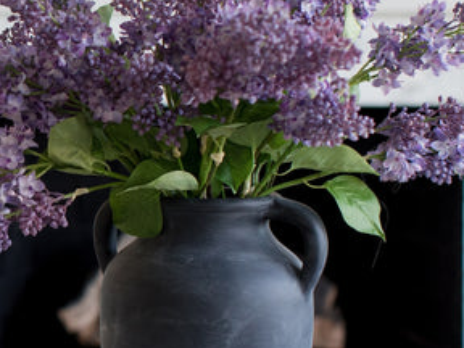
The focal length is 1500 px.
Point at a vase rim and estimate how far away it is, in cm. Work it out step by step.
Location: (218, 203)
Edges: (161, 203), (276, 197)
Span in the image = √((276 − 161)² + (203 − 197)²) = 115 px
Physical span ≈ 11.6 cm
Distance = focal length × physical span ÷ span in the image = 1500 × 11.6 ÷ 115 = 151.3 cm
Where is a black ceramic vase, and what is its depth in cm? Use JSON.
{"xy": [207, 321], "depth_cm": 148.0}
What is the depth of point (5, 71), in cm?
147.4
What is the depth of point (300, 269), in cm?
154.1
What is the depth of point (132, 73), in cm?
142.6
